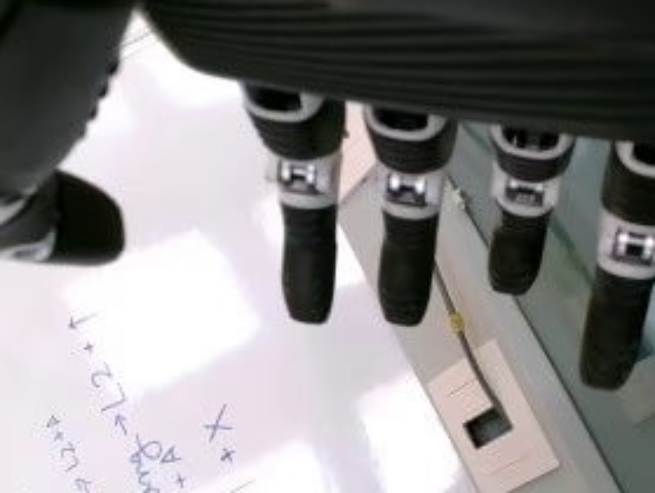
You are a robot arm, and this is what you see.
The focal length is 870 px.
[request] I'd like the distance from the camera to the spot at (505,360).
Options: 0.686 metres | 0.972 metres
[reply] 0.686 metres
[request] What depth does the camera see the spot at (205,102) at?
Options: 1.495 metres | 0.836 metres | 0.468 metres | 0.262 metres
[reply] 0.836 metres
[request] Depth of the spot at (252,240) from the viewer?
Options: 1.108 metres | 0.786 metres
[reply] 0.786 metres
